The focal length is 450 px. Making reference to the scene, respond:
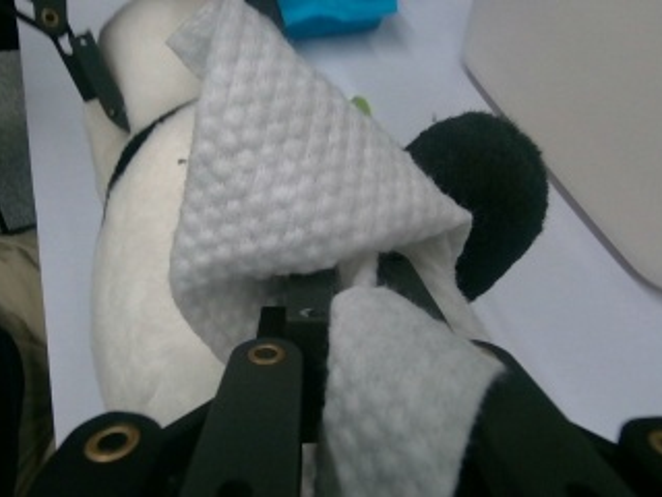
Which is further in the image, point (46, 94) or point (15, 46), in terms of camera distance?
point (15, 46)

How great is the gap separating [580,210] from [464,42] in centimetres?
14.9

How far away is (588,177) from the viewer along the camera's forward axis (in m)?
0.27

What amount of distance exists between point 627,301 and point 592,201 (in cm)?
5.9

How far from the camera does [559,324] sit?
249mm

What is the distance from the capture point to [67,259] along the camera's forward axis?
0.26m

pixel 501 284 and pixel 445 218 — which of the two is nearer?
pixel 445 218

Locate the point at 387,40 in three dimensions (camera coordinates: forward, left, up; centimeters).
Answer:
(37.7, -4.7, 17.3)

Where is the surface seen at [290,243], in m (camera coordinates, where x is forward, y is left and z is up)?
(0.092, 0.008, 0.001)

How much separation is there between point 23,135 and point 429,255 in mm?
1489

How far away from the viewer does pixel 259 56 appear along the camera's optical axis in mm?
94

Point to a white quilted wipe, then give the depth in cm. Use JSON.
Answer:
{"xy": [296, 174], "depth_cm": 9.3}

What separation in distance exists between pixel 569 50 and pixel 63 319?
0.32m

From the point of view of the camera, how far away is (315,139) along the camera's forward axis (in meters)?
0.10

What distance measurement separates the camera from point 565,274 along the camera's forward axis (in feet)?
0.87

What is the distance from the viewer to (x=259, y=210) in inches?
3.63

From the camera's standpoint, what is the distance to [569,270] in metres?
0.27

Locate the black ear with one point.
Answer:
[485,174]

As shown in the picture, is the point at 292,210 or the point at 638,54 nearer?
the point at 292,210
